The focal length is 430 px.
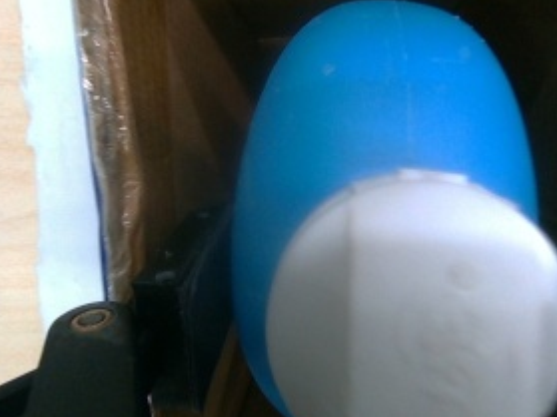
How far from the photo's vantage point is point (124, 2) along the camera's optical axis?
3.02 inches

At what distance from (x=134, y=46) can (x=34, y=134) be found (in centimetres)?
19.4

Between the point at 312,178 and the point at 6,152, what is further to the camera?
the point at 6,152

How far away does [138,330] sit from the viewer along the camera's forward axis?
6.9 cm

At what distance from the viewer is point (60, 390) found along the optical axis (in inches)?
2.25

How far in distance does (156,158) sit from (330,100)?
0.103 ft

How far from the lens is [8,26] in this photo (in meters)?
0.25

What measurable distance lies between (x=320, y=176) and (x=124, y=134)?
3.2 centimetres

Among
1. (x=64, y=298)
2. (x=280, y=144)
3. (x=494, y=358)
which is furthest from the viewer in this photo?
(x=64, y=298)

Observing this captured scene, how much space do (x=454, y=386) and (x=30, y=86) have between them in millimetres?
258

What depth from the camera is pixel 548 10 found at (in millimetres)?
98

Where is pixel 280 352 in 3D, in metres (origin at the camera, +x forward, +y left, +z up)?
(0.061, 0.000, -0.020)

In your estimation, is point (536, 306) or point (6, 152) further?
point (6, 152)

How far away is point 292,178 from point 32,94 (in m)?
0.22

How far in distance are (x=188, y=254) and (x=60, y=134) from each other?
7.90 inches

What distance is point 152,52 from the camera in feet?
0.29

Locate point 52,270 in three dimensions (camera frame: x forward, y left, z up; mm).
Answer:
(254, 126, -35)

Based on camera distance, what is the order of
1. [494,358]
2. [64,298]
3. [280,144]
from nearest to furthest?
1. [494,358]
2. [280,144]
3. [64,298]

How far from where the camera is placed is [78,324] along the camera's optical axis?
0.07 meters

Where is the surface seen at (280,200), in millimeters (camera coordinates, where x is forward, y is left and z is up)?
(70, 0, 1)

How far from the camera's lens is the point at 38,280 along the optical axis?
27.2 cm

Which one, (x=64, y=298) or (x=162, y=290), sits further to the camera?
(x=64, y=298)

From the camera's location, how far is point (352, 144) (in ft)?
0.21
